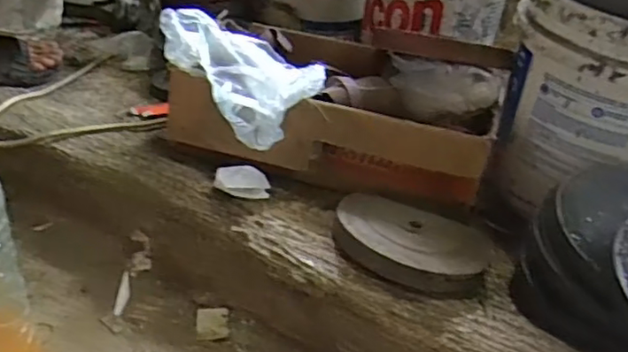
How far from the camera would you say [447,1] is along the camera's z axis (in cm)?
113.4

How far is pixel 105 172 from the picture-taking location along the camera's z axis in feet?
3.00

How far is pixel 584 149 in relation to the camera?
0.84 m

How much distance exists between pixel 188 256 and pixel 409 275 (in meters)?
0.31

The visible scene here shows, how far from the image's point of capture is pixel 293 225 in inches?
32.60

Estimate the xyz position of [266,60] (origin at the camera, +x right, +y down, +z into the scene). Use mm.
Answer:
(-71, -172, 902)

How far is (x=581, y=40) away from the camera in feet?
2.52

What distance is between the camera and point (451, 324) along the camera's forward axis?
708mm

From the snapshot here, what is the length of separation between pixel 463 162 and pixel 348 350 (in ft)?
0.97

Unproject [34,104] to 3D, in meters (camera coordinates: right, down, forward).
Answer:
(-0.483, -0.123, 1.048)

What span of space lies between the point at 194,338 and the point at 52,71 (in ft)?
2.22

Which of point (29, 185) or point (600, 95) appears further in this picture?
point (29, 185)

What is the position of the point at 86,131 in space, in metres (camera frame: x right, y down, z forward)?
(-0.374, -0.074, 1.000)

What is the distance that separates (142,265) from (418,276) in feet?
1.29

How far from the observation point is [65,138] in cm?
96.7

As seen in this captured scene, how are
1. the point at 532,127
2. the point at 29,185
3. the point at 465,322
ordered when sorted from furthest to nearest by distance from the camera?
the point at 29,185 > the point at 532,127 > the point at 465,322

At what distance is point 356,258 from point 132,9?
943 mm

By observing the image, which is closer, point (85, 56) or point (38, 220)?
point (38, 220)

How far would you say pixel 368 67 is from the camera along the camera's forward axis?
102.9cm

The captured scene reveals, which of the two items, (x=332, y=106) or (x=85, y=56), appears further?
(x=85, y=56)

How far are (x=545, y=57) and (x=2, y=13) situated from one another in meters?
0.89

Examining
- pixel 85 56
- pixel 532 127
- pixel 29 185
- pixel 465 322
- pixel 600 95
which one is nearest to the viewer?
pixel 465 322

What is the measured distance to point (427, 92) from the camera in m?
0.91
